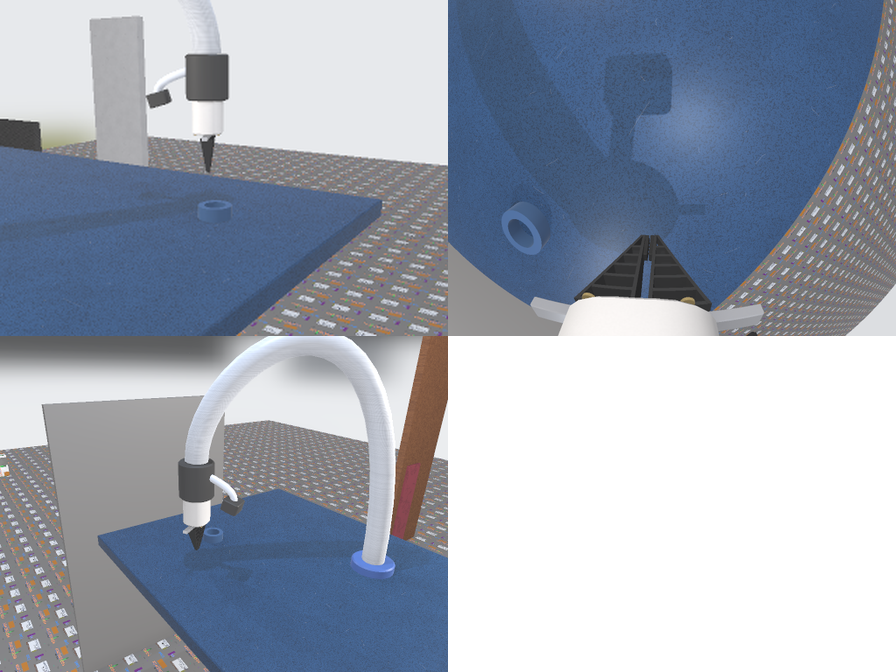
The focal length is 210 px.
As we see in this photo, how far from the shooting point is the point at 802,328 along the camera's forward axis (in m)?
1.497

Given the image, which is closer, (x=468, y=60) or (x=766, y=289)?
(x=468, y=60)

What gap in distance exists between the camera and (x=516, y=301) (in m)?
0.410

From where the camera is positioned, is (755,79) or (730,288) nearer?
(755,79)

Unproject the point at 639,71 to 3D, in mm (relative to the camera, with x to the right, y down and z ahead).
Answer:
(-23, -69, 135)

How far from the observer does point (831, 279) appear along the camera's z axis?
4.120 ft

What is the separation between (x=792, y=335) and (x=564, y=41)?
9.328 feet

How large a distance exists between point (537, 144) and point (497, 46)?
108mm

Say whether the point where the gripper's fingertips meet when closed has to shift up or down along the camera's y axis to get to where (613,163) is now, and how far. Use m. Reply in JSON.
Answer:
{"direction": "up", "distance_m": 0.048}

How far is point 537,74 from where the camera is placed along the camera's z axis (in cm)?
13.2

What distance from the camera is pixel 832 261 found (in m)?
1.189

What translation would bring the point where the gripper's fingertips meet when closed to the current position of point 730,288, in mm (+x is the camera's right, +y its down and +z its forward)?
(79, 88, 69)

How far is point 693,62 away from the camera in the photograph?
13.4 centimetres

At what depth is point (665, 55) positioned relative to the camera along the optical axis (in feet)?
0.434

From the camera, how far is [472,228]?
0.174 m

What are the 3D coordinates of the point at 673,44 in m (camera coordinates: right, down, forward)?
(0.001, -0.088, 0.130)

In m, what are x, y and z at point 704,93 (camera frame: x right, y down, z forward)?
(0.023, -0.054, 0.140)

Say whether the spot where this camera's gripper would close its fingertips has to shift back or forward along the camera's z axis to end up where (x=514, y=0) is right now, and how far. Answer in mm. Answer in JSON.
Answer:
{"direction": "back", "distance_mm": 19}

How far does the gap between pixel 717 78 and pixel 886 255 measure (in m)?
2.852

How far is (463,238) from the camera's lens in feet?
0.592

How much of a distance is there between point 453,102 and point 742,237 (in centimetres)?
33.9

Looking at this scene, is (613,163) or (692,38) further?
(613,163)

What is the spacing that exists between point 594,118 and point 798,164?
0.559 ft

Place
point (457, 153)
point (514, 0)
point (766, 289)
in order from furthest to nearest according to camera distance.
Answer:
point (766, 289) > point (457, 153) > point (514, 0)

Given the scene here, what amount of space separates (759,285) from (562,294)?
1404 millimetres

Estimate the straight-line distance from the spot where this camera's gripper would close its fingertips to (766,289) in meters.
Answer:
1.535

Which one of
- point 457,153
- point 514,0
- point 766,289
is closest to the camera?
point 514,0
